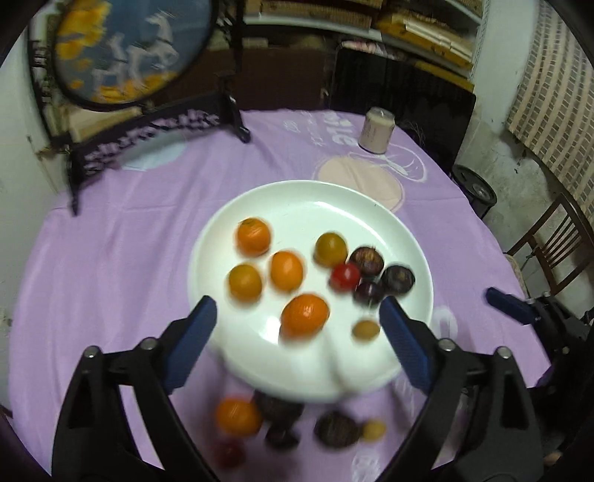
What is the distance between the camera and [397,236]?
0.27 m

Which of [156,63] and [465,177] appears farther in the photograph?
[465,177]

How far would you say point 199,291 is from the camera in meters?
0.19

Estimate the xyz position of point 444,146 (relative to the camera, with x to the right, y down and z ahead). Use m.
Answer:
(0.961, -0.580, 1.175)

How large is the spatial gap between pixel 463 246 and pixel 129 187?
0.57 meters

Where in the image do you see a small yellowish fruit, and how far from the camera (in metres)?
[366,330], 0.190 metres

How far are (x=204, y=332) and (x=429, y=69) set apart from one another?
1.44m

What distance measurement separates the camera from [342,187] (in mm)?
300

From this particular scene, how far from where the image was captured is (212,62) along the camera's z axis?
76.8 cm

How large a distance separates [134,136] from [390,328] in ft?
1.59

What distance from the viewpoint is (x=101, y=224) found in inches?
9.92

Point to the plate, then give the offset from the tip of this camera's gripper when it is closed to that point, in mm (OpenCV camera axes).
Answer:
(297, 200), offset (1, -80, 168)

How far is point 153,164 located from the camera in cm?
35.9

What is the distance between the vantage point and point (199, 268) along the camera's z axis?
7.99 inches

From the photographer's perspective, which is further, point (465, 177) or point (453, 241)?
point (465, 177)

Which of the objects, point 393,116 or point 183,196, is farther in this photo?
point 393,116

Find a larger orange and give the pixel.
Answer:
[305,314]

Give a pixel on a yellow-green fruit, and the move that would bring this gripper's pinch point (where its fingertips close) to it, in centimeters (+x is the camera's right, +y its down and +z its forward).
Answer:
(330,249), offset (3.5, -2.0, 10.3)

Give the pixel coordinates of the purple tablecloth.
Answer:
(111, 260)

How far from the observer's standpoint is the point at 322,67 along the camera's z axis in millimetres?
875

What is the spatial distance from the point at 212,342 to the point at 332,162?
0.35 metres

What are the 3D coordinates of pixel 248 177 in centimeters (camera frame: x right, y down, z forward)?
(-7.6, -9.3, 35.0)
